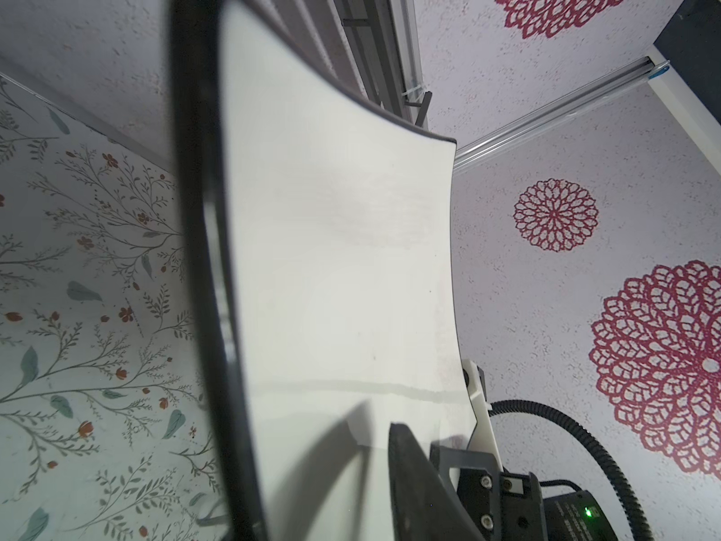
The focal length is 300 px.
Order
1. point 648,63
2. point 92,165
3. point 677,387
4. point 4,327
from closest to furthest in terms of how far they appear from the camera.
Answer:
1. point 4,327
2. point 92,165
3. point 677,387
4. point 648,63

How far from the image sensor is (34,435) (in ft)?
0.735

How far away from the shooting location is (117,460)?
0.270 metres

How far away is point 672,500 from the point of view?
0.590 m

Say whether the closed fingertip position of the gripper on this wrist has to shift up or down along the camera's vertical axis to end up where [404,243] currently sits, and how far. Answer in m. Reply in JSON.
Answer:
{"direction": "up", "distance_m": 0.061}

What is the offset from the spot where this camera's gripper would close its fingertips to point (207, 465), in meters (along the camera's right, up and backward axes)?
(-0.177, -0.167, -0.259)

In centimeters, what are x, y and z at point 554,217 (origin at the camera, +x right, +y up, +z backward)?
(45.8, 11.9, -73.8)

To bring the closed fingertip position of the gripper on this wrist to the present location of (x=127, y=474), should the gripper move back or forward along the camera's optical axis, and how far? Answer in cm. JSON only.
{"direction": "forward", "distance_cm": 18.0}

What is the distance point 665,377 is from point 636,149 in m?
0.460

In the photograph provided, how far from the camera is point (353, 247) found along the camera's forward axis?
0.295 feet

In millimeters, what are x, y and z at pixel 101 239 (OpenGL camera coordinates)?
(-293, 33, -330)

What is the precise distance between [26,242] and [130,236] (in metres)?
0.108

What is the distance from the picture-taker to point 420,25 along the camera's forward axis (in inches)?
18.00

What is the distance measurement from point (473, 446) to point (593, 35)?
746 mm

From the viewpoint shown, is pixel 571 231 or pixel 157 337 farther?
pixel 571 231

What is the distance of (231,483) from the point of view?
6.1cm

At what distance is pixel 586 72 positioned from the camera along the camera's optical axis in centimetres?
69.0

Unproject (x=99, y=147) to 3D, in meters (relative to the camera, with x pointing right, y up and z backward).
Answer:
(-0.333, 0.147, -0.371)

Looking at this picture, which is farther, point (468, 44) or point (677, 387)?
point (677, 387)

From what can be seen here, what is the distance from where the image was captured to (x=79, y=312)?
28.3 cm

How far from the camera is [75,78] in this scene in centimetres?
36.2

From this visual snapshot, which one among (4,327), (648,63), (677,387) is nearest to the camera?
(4,327)

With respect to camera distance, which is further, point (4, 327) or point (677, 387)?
point (677, 387)

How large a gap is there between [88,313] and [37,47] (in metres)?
0.291

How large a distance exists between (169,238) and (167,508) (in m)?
0.309

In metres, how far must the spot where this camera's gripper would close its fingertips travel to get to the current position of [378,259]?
0.057

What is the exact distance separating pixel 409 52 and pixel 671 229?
0.657 meters
